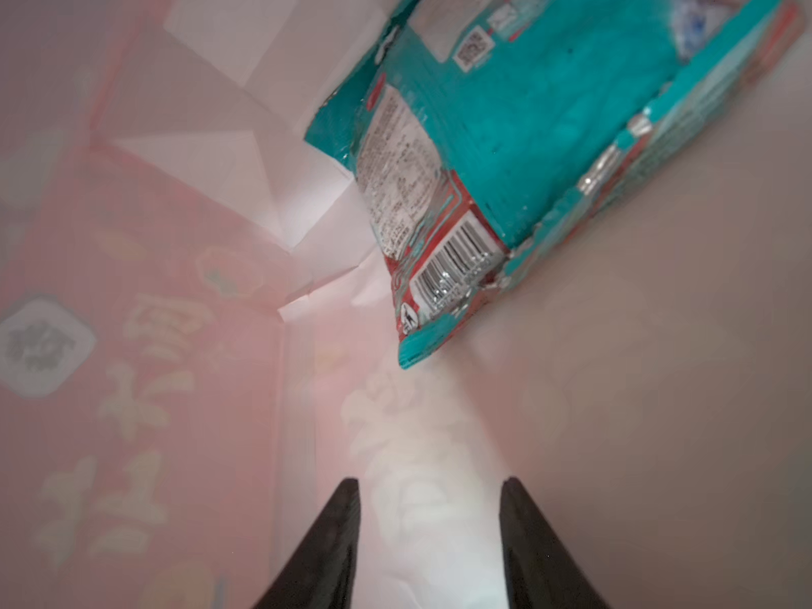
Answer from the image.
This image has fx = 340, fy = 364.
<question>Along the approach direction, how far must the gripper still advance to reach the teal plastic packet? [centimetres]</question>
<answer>About 4.4 centimeters, forward only.</answer>
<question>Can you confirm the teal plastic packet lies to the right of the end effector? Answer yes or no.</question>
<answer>yes</answer>
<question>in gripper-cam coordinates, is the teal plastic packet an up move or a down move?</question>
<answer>That's a move up.</answer>
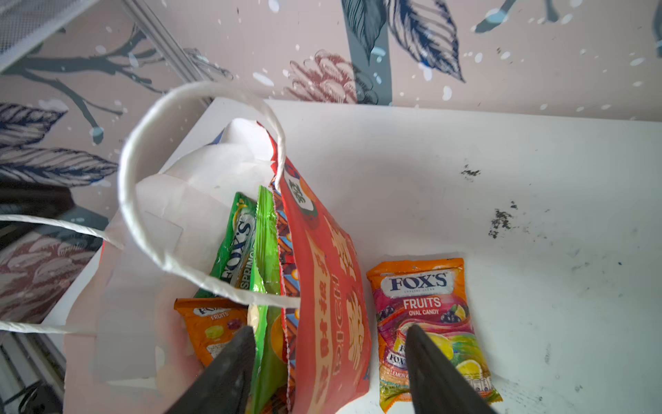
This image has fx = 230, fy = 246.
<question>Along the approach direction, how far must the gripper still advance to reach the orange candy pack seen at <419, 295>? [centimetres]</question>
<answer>About 15.8 centimeters, forward only.</answer>
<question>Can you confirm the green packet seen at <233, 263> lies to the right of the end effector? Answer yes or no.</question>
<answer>no</answer>
